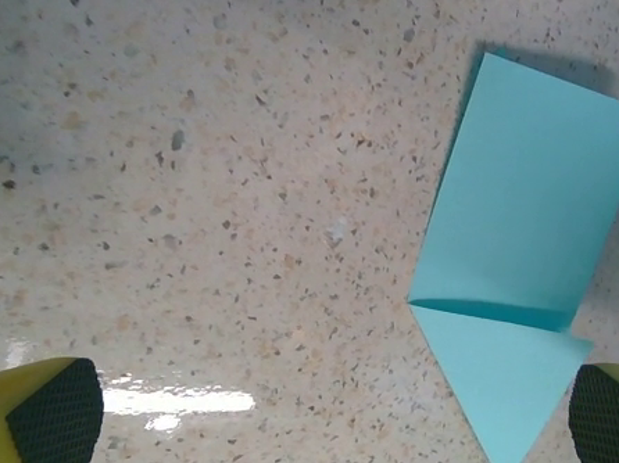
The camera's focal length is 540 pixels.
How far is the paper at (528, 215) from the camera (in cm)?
24.7
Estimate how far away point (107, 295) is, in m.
0.145
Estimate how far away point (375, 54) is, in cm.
17.5
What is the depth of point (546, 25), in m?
0.219
